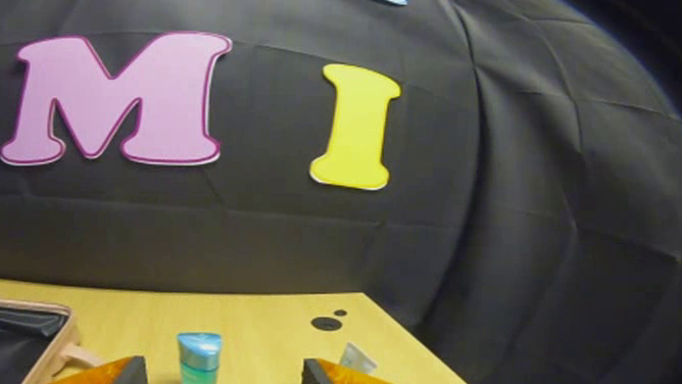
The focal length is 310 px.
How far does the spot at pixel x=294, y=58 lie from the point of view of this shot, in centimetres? 48.5
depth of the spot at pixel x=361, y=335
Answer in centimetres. 49.5
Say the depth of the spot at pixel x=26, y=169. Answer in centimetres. 29.9
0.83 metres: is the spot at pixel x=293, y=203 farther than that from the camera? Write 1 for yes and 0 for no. 0
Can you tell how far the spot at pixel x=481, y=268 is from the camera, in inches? 28.8
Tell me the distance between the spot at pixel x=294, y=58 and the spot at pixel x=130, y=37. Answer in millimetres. 272
